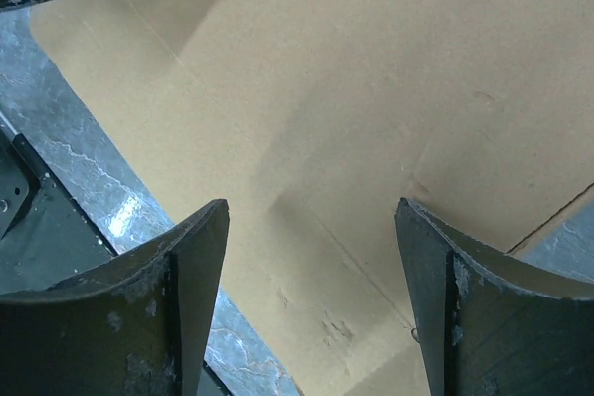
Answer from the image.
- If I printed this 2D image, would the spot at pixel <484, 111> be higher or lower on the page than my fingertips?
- higher
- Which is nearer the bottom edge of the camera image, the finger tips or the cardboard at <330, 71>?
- the finger tips
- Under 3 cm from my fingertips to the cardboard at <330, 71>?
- no
